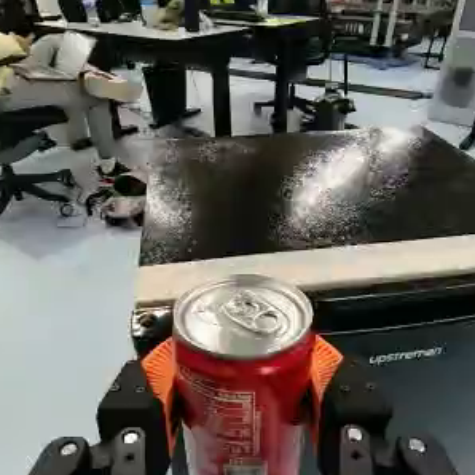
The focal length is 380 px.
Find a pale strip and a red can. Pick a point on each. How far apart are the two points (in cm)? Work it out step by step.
Pale strip: at (429, 257), depth: about 35.8 cm
Red can: at (241, 327), depth: about 13.9 cm
Difference across the image: about 17.9 cm
Depth difference = 35.8 - 13.9 = 21.9 cm
Distance = sqrt(difference across the image^2 + depth difference^2) = sqrt(17.9^2 + 21.9^2) = 28.3 cm
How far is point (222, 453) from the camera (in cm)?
15.2
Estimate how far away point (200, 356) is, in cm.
13.1
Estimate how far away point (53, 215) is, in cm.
204.1
